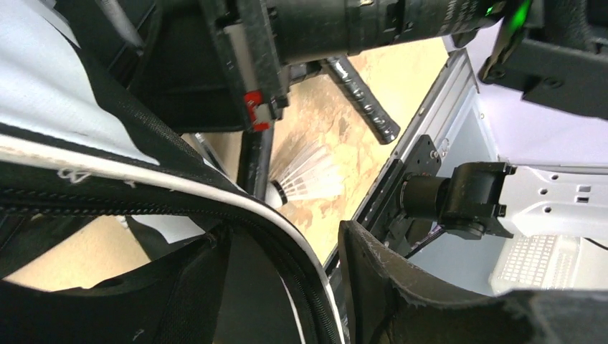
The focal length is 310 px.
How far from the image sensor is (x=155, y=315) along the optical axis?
0.218 feet

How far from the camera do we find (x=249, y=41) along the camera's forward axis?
0.127m

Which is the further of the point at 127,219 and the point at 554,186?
the point at 554,186

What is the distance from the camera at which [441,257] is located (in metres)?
0.542

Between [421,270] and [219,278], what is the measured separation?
74mm

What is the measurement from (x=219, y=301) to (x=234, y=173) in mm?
180

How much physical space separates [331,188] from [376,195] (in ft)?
0.453

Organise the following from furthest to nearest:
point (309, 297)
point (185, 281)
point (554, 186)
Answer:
1. point (554, 186)
2. point (309, 297)
3. point (185, 281)

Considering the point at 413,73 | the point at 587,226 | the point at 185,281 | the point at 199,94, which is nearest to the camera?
the point at 185,281

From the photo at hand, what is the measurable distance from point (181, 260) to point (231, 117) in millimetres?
89

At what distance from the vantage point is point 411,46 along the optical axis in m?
0.456

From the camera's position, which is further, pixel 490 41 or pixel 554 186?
pixel 490 41

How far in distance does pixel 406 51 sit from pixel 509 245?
0.543m

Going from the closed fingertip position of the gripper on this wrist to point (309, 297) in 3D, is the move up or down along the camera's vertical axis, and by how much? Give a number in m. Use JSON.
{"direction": "down", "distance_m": 0.030}

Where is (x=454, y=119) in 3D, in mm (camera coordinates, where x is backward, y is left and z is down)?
(-542, -258, -99)

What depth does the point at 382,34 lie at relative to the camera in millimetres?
139

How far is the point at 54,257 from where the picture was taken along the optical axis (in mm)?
209

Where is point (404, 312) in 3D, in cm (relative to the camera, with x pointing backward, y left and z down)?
(-6.3, -1.9, 2.8)

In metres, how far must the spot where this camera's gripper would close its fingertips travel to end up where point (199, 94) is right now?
0.083

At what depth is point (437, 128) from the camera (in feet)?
1.673

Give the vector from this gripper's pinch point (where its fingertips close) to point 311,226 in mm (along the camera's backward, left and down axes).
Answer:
(-209, -11, 35)

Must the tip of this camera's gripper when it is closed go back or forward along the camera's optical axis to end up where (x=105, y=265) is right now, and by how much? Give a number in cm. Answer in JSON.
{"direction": "forward", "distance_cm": 8.0}

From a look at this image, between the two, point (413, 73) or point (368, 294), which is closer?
point (368, 294)

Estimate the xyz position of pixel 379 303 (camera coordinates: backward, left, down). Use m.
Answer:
(-0.080, -0.019, 0.034)

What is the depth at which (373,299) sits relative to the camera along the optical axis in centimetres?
8.7

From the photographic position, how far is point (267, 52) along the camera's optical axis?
0.422 ft

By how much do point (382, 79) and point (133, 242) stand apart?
350mm
